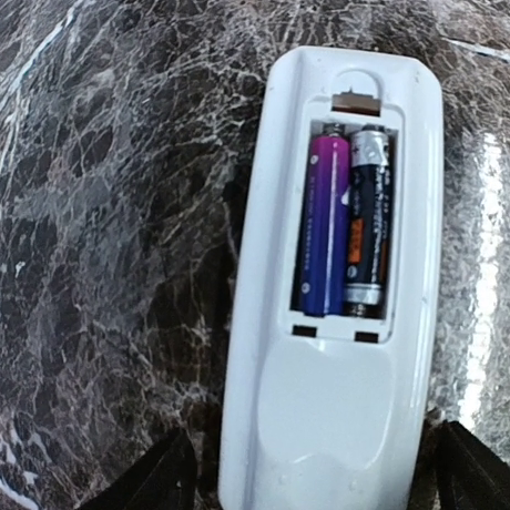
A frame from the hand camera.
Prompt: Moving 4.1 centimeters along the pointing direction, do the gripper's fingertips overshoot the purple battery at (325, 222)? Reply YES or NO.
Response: YES

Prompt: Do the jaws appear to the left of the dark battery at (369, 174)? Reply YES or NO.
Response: YES

